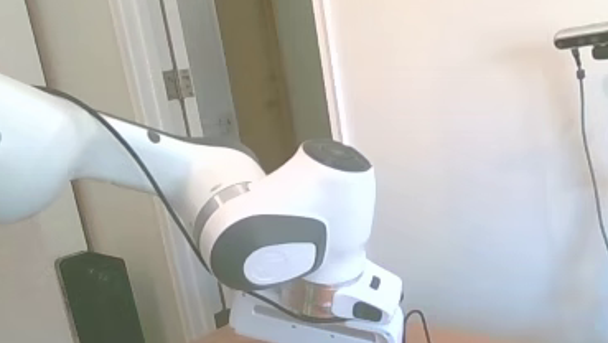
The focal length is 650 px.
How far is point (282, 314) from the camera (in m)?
0.724
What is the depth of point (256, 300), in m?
0.718
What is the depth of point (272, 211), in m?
0.580
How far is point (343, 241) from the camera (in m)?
0.631
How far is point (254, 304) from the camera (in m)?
0.724
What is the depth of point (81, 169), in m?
0.565
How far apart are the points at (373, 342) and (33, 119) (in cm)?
40.6
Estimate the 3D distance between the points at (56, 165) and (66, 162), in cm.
1.4
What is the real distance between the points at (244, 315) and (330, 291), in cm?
12.9
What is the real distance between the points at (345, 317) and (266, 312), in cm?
10.1
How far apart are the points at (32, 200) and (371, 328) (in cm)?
36.3
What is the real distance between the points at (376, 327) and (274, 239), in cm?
17.7
